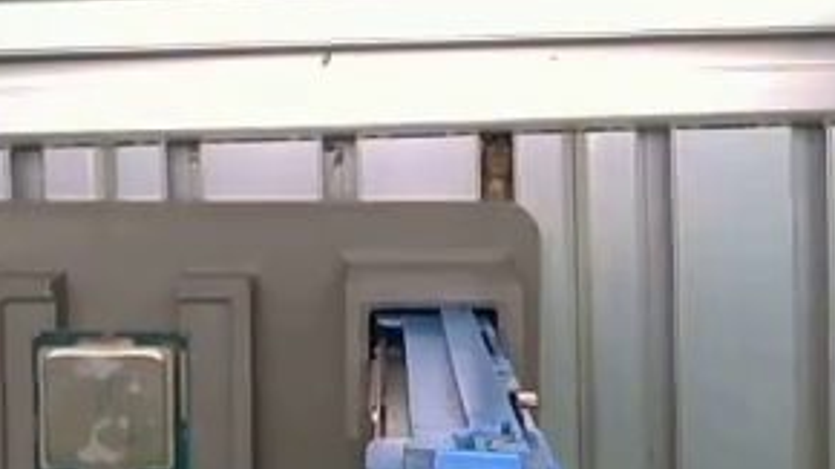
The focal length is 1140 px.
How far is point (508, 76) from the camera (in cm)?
29.1
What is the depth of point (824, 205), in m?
0.29
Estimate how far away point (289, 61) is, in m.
0.29
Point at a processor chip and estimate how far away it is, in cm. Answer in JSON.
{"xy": [107, 386], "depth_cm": 27.1}
